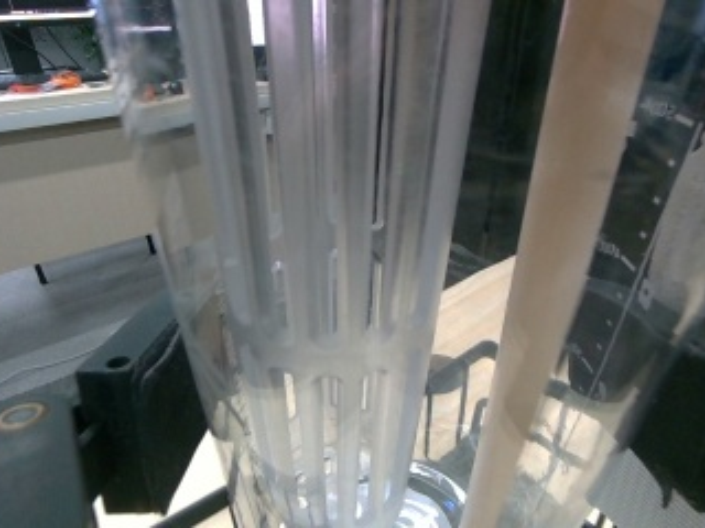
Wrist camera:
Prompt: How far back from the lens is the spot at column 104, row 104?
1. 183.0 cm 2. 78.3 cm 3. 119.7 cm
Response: 3

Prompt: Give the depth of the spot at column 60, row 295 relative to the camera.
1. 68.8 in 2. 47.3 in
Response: 1

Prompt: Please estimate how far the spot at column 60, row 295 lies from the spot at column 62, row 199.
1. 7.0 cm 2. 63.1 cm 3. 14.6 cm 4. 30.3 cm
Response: 2

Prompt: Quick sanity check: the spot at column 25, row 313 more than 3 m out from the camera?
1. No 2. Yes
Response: 1

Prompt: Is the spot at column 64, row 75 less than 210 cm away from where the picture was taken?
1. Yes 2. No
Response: 1

